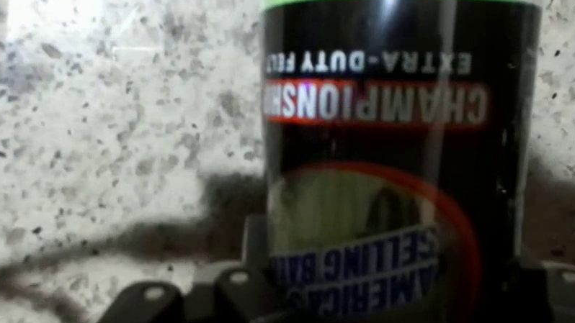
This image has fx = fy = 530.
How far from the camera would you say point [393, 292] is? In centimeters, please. 11.9 centimeters
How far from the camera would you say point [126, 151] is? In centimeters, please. 17.4 centimeters
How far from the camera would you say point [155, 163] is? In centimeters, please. 17.7 centimeters
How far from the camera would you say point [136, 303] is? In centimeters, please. 10.9 centimeters
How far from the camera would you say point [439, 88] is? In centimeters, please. 11.5 centimeters
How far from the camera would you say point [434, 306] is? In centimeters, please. 12.1 centimeters
